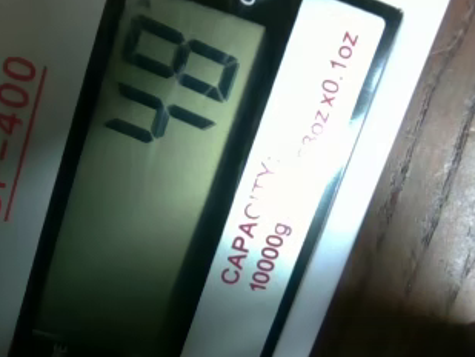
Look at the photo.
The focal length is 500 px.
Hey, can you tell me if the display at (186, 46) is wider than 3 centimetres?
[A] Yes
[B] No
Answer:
[B]
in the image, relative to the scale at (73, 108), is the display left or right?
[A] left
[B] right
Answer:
[B]
